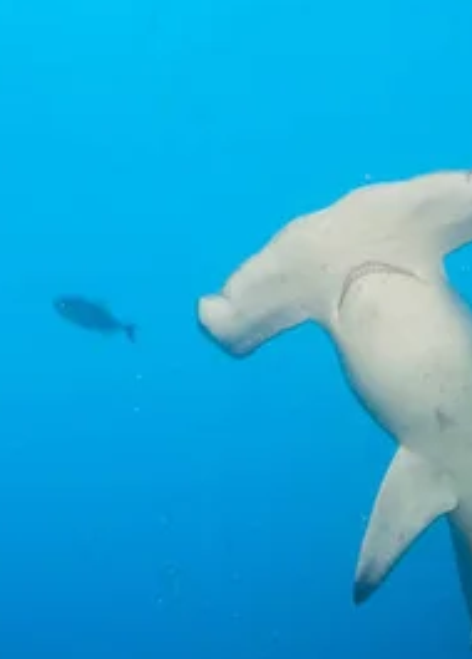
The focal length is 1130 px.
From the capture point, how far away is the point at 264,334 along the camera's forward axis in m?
4.93

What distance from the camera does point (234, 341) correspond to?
4917 millimetres

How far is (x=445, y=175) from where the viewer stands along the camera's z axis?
4.45m

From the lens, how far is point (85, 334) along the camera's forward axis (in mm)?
8254

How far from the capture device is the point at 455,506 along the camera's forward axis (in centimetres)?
511

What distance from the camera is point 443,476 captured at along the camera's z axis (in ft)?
16.4

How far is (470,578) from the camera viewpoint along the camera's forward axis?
5434 millimetres

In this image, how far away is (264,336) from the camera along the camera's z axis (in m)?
4.96
